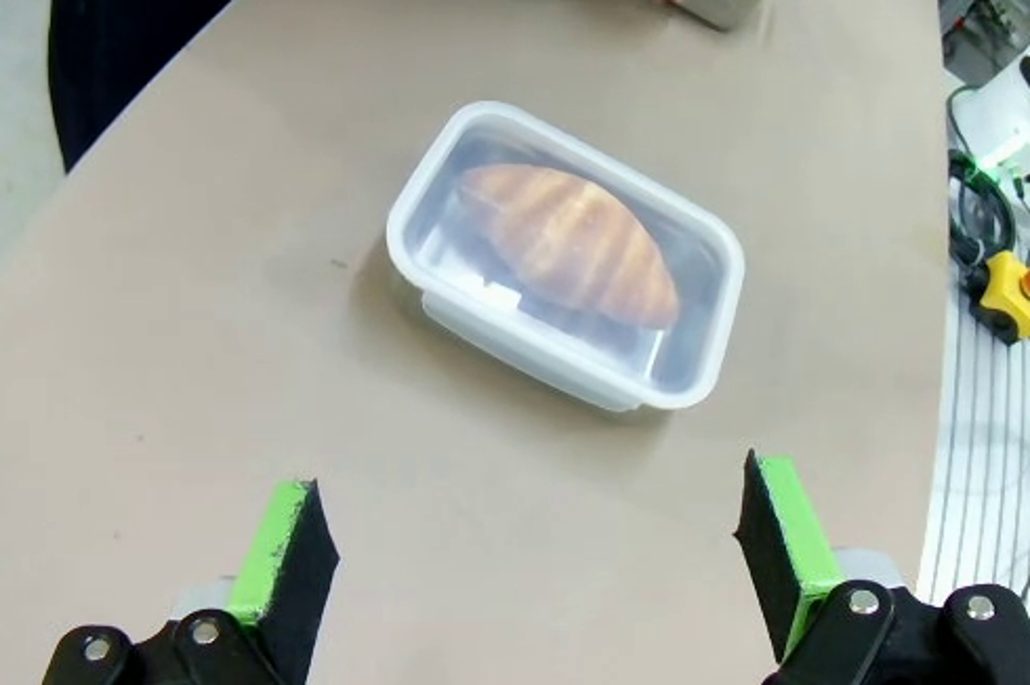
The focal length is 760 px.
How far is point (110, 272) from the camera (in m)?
0.378
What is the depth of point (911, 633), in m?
0.090
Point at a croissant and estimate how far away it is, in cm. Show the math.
Pixel: (555, 230)
Edge pixels: (463, 205), (670, 274)
Span in pixels = sqrt((670 - 463)^2 + (274 - 205)^2) = 218 px
Physical span: about 12.5 cm
Depth = focal length * physical span / span in pixels = 760 * 12.5 / 218 = 43.6 cm
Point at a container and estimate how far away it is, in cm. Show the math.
Pixel: (612, 362)
Edge pixels: (410, 179), (724, 351)
Span in pixels = sqrt((724 - 410)^2 + (351 - 179)^2) = 358 px
Physical span: about 19.2 cm
Depth = focal length * physical span / span in pixels = 760 * 19.2 / 358 = 40.8 cm
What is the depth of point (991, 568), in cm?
61.7
